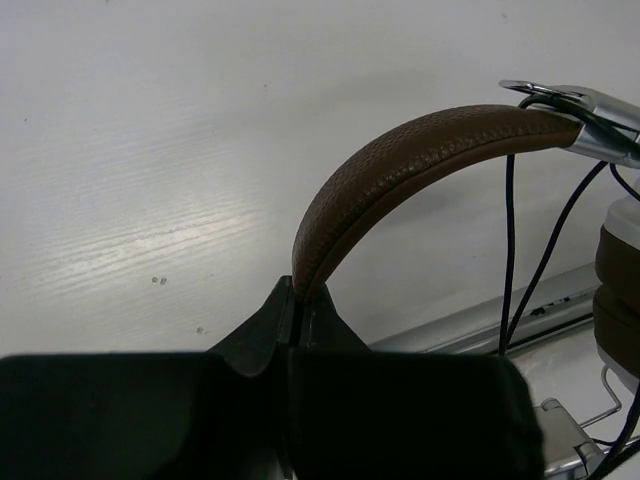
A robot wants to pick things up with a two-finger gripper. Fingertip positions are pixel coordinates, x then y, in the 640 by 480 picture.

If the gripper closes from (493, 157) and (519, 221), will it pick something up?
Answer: No

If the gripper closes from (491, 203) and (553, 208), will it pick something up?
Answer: No

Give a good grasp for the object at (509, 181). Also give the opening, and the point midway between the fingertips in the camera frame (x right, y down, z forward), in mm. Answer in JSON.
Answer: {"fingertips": [[483, 189], [528, 183]], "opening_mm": 37, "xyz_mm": [134, -41, 282]}

